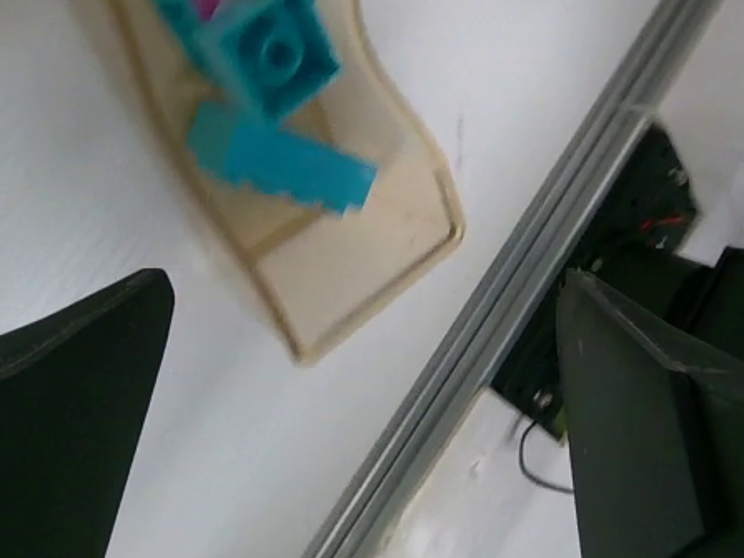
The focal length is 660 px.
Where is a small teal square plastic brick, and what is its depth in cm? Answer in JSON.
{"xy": [242, 150], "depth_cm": 21.7}
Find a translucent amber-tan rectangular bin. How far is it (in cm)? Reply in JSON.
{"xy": [323, 274], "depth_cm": 29.5}
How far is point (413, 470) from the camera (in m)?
0.369
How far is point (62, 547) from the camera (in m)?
0.098
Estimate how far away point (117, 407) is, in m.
0.117
